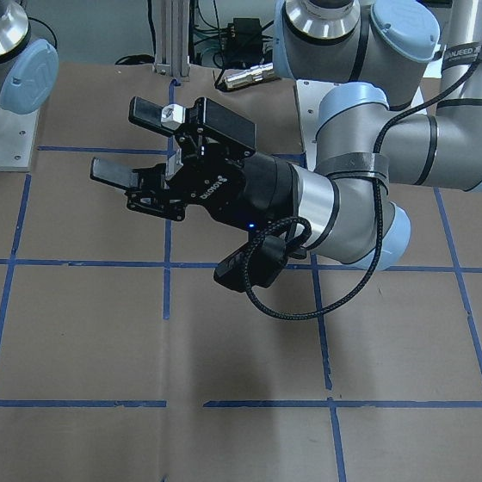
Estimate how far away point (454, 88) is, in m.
0.625
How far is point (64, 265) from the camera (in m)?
0.956
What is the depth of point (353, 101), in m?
0.630
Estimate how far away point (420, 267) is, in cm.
98.9
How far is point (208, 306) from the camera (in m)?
0.935
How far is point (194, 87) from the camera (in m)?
1.174
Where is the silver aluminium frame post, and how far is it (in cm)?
(172, 30), 111.1 cm
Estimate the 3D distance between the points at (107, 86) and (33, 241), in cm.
38.1
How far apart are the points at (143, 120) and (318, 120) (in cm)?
24.2
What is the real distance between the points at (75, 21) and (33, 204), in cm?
162.0
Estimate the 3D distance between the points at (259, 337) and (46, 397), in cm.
32.4
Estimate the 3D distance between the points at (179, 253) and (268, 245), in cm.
48.8
